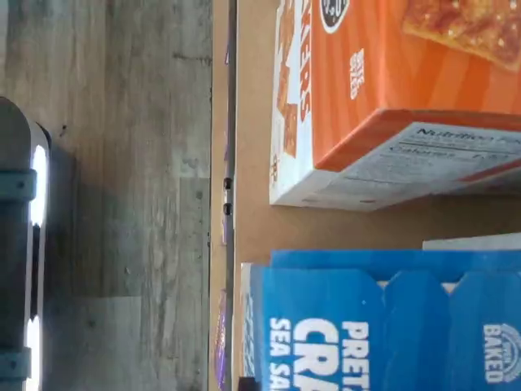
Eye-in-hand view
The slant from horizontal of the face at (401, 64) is 17 deg.
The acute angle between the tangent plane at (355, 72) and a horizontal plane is 88 deg.
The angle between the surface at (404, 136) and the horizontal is 89 deg.
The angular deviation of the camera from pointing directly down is 10 deg.
